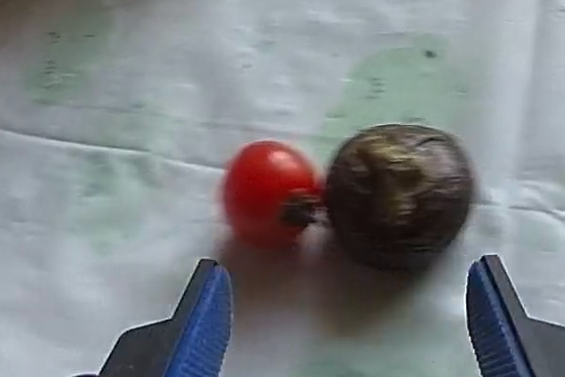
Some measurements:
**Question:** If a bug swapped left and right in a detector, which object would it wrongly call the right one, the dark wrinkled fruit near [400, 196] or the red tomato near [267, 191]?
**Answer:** the red tomato

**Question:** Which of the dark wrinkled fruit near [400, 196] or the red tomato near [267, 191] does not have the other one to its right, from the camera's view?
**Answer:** the dark wrinkled fruit

